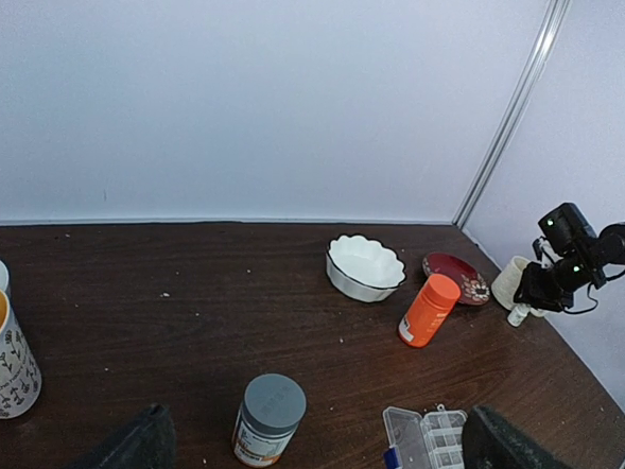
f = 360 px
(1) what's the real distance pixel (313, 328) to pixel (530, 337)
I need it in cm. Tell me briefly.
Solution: It's about 44.6 cm.
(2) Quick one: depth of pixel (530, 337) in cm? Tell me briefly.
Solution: Around 59.5 cm.
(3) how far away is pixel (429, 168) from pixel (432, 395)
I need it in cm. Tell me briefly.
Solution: Roughly 54.1 cm in a straight line.
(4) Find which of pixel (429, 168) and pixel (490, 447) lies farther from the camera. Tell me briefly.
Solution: Pixel (429, 168) is farther.
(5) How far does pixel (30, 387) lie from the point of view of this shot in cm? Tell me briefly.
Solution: Roughly 26.0 cm.
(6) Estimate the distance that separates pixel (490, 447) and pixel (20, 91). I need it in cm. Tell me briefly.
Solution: Estimated: 64.1 cm.
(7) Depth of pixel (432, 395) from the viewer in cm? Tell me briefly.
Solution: 43.9 cm or so.
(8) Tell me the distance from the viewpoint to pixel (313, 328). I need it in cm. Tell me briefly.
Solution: It's about 49.0 cm away.
